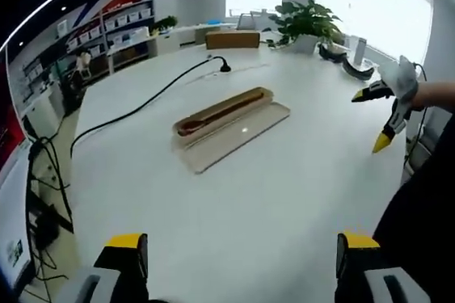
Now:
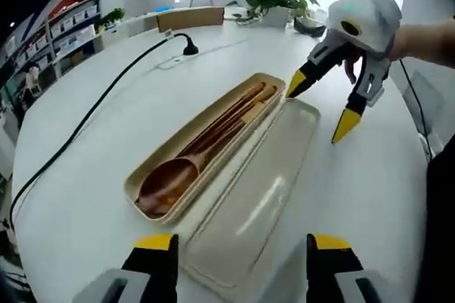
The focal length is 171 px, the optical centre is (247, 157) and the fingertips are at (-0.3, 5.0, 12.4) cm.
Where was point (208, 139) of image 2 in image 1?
[220, 115]
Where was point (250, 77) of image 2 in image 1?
[254, 88]
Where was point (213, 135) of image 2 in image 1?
[224, 113]
